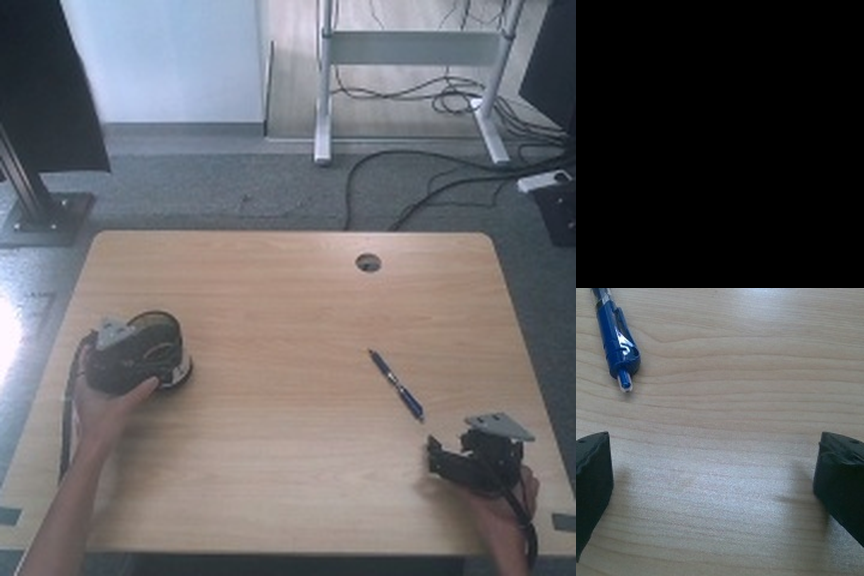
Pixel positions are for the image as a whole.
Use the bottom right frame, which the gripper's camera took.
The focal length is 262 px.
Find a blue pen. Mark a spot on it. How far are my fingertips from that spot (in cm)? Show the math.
Where the fingertips would meet: at (711, 446), depth ≈ 11.2 cm
Blue pen: at (618, 337), depth ≈ 13.1 cm
Forward = object depth − fingertip depth = 13.1 − 11.2 = 1.9 cm
Right of the fingertips ≈ -4.5 cm
Down from the fingertips ≈ -5.4 cm
Straight-line distance = √(forward² + right² + down²) = √(1.9² + (-4.5)² + (-5.4)²) = 7.3 cm
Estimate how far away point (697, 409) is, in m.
0.121
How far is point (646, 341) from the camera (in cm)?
14.1
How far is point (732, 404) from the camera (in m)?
0.122
